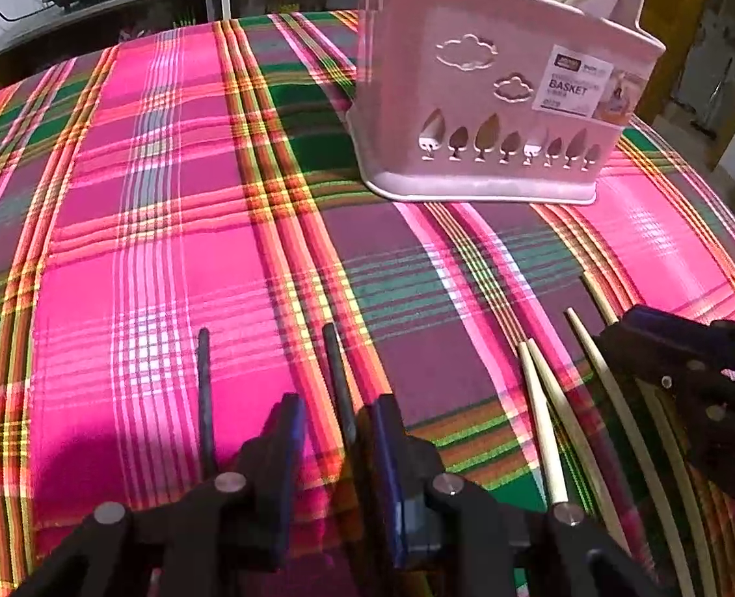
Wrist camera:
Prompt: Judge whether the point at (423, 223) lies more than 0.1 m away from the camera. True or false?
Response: true

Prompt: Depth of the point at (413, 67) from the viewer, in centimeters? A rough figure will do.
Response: approximately 14 cm

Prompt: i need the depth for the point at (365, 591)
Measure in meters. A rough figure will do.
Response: approximately 0.09 m

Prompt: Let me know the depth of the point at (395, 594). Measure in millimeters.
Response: approximately 94 mm

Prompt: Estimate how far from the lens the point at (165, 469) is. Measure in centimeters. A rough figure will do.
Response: approximately 11 cm

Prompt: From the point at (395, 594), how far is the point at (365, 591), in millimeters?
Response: approximately 9 mm

